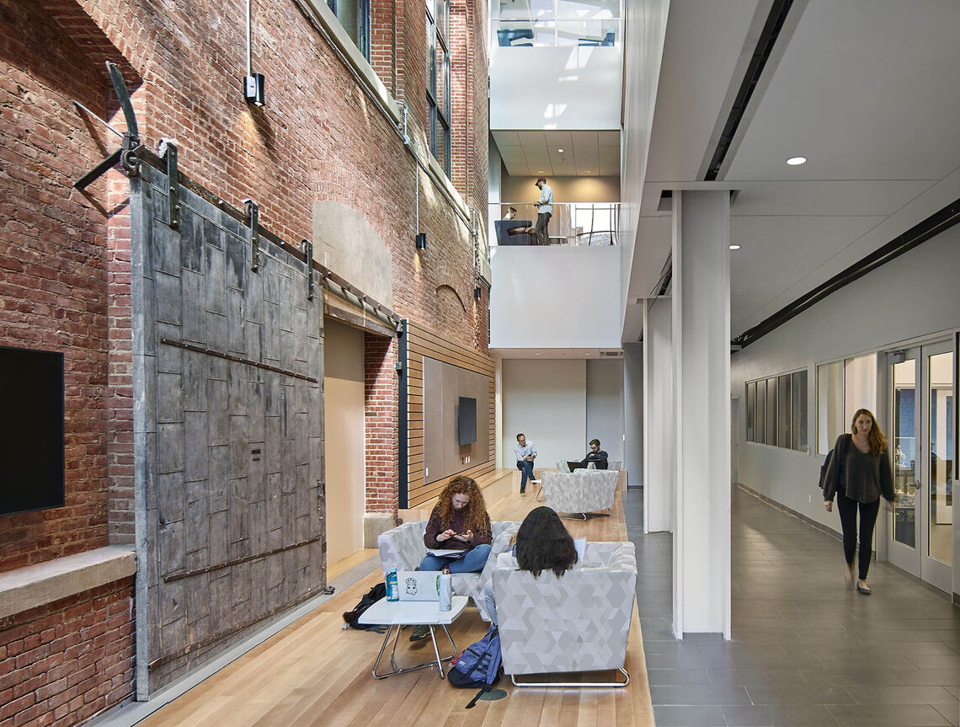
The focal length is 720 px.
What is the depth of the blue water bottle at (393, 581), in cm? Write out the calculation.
Edges: (392, 566), (394, 601)
Real size ≈ 22.5 cm
Size in the image = sqrt((394 - 392)^2 + (601 - 566)^2) = 35 px
Depth = focal length * real size / size in the image = 720 * 22.5 / 35 = 462.9 cm
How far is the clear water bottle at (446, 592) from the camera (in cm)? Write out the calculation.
Edges: (444, 568), (445, 611)
Real size ≈ 26.1 cm
Size in the image = sqrt((445 - 444)^2 + (611 - 568)^2) = 43 px
Depth = focal length * real size / size in the image = 720 * 26.1 / 43 = 437.0 cm
